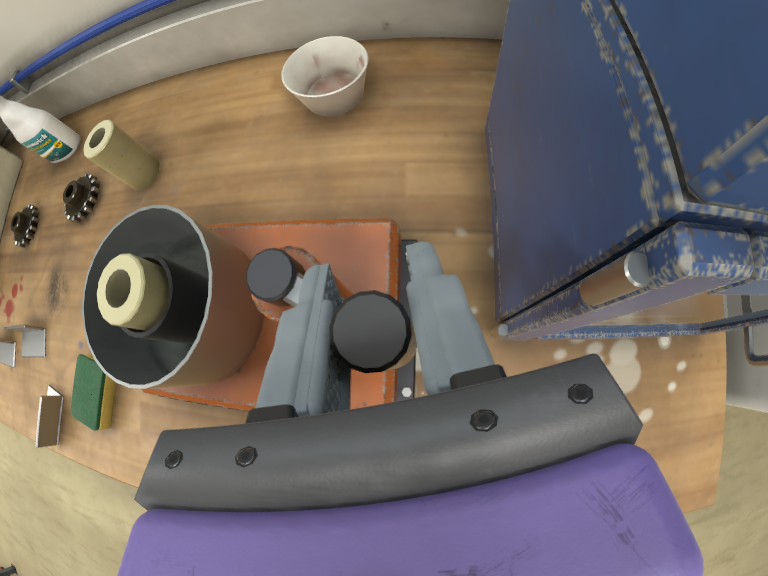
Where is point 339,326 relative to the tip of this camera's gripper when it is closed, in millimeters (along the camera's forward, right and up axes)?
(-47, -9, -13)

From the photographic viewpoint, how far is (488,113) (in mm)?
389

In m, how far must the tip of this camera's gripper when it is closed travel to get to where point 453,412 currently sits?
0.096

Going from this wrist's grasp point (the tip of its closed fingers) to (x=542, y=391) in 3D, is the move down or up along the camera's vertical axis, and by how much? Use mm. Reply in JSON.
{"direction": "down", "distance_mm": 20}

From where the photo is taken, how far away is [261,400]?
3.46 inches

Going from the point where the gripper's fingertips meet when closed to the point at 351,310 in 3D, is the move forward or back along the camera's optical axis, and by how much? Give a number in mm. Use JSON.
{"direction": "back", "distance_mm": 47}

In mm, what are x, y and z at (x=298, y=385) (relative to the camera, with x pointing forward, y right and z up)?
(91, -21, -24)

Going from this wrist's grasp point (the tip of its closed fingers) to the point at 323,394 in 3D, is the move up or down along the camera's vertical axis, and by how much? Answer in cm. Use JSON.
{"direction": "down", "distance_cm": 2.8}

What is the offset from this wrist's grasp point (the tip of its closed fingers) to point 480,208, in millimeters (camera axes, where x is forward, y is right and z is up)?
(254, 112, 87)

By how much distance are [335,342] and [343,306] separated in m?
0.011

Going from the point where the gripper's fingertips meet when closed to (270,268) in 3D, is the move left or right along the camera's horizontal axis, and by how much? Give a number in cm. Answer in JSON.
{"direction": "left", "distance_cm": 5.3}

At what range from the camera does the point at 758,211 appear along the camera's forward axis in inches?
2.80

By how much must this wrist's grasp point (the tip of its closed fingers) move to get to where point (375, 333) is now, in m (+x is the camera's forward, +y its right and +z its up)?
(-0.049, 0.001, -0.015)

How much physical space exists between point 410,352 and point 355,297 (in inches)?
1.24

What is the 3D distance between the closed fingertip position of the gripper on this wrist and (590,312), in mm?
100

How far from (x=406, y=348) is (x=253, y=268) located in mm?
112

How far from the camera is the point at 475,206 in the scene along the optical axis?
40.9 centimetres

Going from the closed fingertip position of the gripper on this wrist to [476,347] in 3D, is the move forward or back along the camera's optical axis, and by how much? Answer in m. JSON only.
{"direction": "back", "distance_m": 0.066}

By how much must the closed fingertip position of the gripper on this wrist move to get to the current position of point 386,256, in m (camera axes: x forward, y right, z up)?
(0.203, 0.006, 0.028)

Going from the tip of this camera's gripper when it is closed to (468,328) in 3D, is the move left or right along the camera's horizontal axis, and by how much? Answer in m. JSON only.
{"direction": "right", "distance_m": 0.025}
